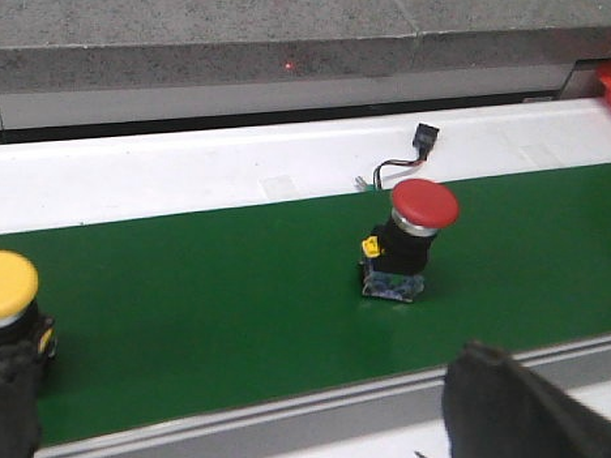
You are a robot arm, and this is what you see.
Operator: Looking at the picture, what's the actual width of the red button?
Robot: approx. 3.6 cm
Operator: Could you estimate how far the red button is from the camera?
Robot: approx. 35.5 cm
